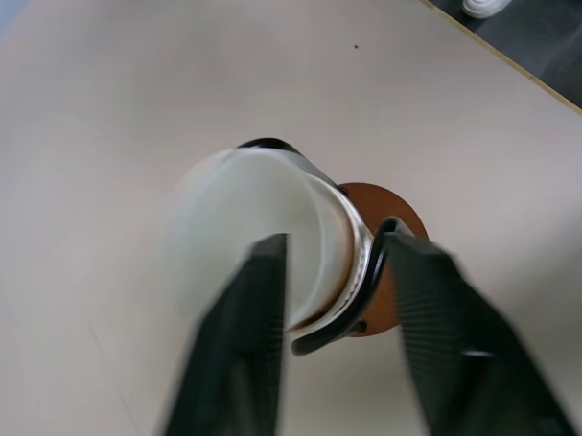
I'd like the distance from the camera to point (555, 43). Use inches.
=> Approximately 33.6 in.
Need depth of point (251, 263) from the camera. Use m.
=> Roughly 0.081 m.
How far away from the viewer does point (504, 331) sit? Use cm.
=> I'd say 6.9 cm.
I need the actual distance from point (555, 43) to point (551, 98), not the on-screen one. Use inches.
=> Roughly 32.7 in in a straight line.
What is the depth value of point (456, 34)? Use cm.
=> About 26.3 cm from the camera.
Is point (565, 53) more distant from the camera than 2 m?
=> no
